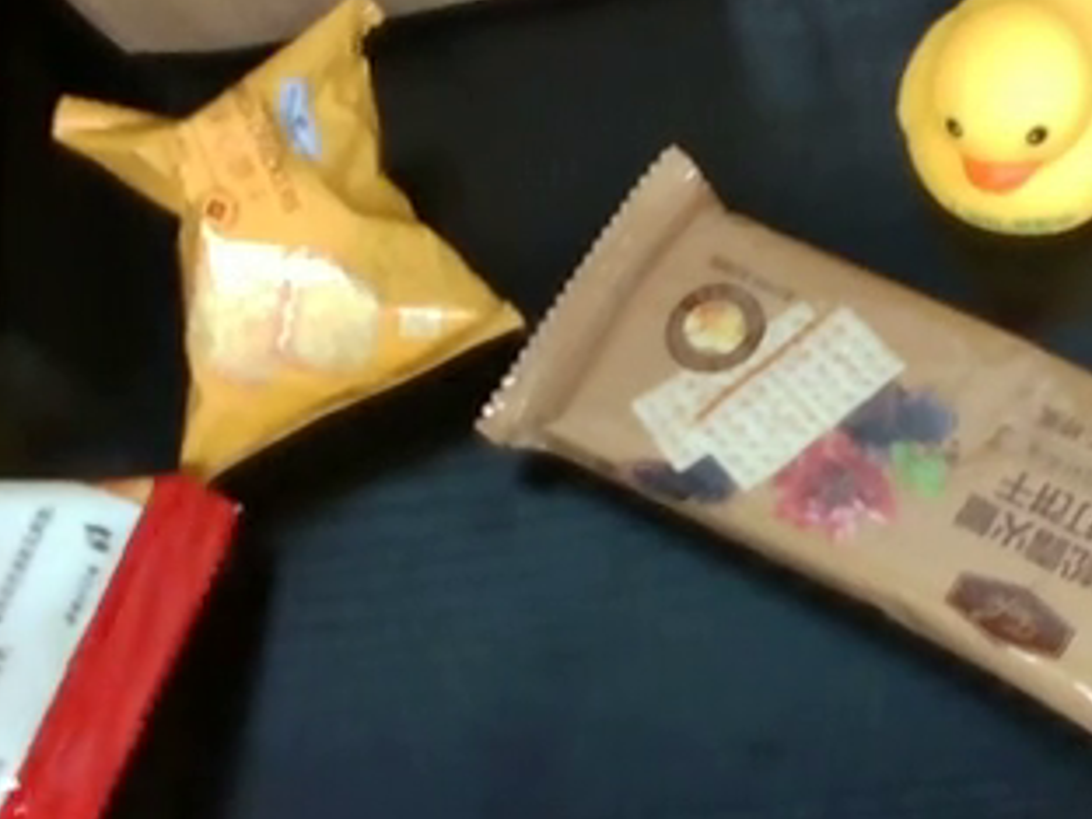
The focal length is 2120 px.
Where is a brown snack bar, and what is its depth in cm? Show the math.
Position in the image: (918, 460)
Endpoints: (836, 588), (978, 322)
Size in the image = √((978 − 836)² + (588 − 322)²) = 302 px
Actual size ≈ 5.4 cm
Distance from the camera = focal length × actual size / size in the image = 2120 × 5.4 / 302 = 37.9 cm
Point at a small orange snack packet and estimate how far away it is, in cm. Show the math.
Position in the image: (330, 299)
Endpoints: (234, 90), (354, 399)
Size in the image = √((354 − 234)² + (399 − 90)²) = 331 px
Actual size ≈ 6.1 cm
Distance from the camera = focal length × actual size / size in the image = 2120 × 6.1 / 331 = 39.1 cm
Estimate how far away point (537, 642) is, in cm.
38.0
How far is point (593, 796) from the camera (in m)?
0.37
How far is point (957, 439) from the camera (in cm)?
36.0
